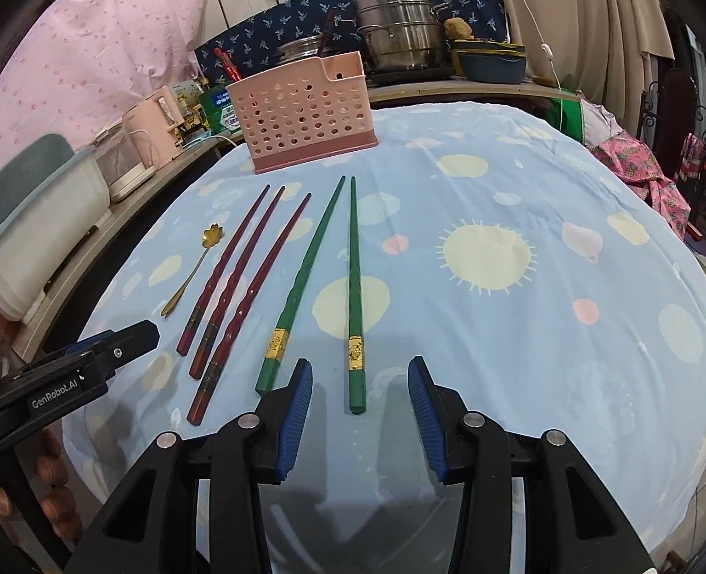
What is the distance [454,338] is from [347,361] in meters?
0.06

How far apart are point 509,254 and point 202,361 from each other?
0.687 feet

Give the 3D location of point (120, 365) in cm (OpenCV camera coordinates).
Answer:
(-13.2, 4.3, 11.7)

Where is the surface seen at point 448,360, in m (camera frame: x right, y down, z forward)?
(0.046, 0.035, 0.129)

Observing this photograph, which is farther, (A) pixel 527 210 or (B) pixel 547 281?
(A) pixel 527 210

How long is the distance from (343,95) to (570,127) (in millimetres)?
817

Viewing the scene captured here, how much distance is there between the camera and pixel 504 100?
60.2 centimetres

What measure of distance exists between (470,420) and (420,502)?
0.156 ft

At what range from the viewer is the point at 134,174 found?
1.880 ft

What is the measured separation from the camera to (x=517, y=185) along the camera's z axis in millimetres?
218

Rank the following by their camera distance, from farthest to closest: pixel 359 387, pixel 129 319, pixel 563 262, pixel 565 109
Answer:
pixel 565 109 → pixel 129 319 → pixel 563 262 → pixel 359 387

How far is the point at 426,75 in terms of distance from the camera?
0.71 meters

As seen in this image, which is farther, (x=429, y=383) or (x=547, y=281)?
(x=547, y=281)

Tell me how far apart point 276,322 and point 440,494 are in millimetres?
131

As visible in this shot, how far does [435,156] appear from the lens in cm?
28.8

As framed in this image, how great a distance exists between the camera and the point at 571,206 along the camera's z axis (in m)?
0.18

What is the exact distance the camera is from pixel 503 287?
149mm

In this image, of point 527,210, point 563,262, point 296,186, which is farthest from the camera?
point 296,186

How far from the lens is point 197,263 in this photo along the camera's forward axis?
0.821ft

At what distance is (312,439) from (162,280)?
0.776 ft

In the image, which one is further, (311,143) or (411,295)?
(311,143)

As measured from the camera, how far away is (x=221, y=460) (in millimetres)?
58

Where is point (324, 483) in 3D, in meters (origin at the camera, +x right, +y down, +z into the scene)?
(-0.013, 0.083, 0.100)
